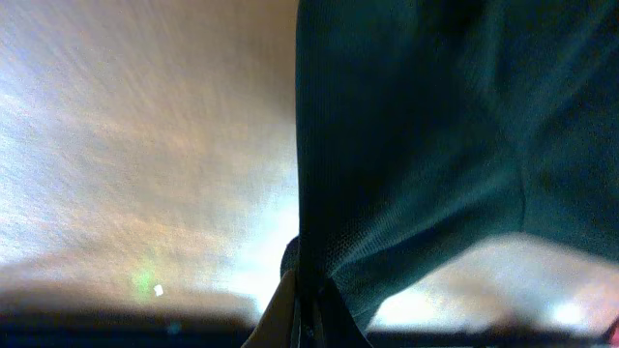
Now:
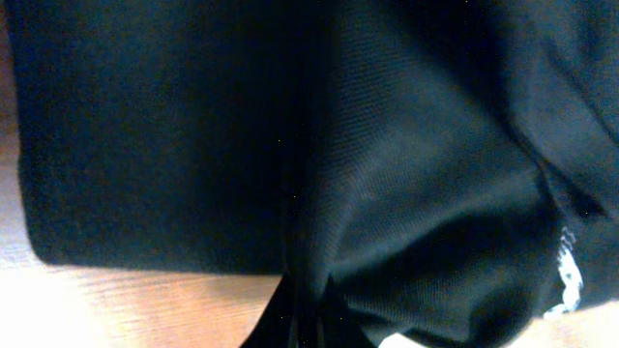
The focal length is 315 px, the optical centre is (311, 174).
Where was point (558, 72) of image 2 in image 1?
out of view
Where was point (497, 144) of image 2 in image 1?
out of view
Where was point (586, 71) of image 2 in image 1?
out of view
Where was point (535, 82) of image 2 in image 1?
out of view
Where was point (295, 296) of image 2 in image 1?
on the gripper
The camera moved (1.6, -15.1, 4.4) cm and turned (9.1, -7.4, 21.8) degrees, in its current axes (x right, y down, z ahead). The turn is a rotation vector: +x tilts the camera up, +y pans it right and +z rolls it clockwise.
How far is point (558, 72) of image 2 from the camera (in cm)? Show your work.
Match in image 1: out of view, so can't triangulate
Depth by eye ~ 13.1 cm
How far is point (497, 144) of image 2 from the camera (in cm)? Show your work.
Match in image 1: out of view, so can't triangulate
Depth by eye ~ 13.0 cm
